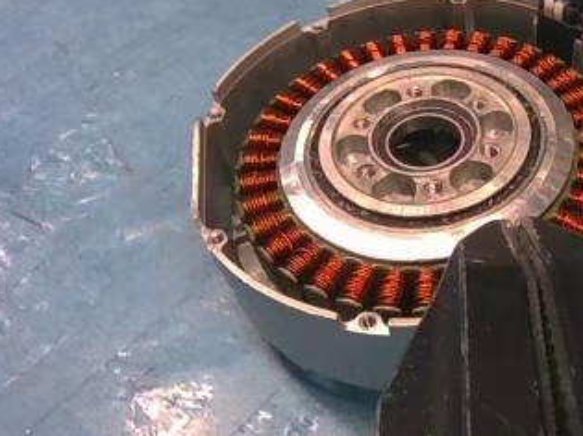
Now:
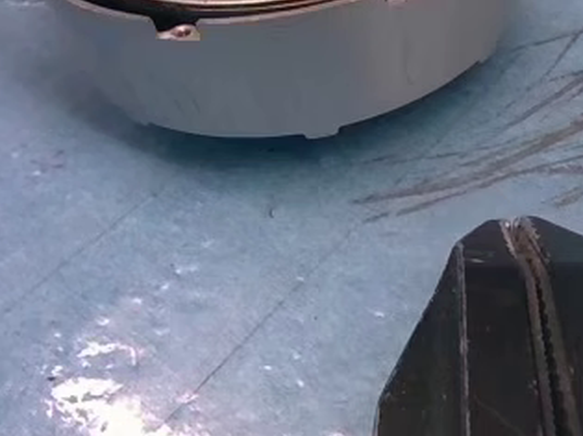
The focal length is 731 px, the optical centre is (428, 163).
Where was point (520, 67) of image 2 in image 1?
out of view
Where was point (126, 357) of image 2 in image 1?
out of view
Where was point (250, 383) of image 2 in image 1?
out of view
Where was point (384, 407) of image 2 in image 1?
on the gripper
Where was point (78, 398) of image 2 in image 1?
out of view
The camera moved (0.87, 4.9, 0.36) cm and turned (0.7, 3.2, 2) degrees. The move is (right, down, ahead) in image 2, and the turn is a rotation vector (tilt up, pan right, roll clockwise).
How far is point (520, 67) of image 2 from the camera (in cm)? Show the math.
Same point in image 1: out of view, so can't triangulate
Depth ≈ 15.2 cm
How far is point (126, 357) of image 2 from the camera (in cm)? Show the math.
Same point in image 1: out of view, so can't triangulate
Depth ≈ 11.0 cm
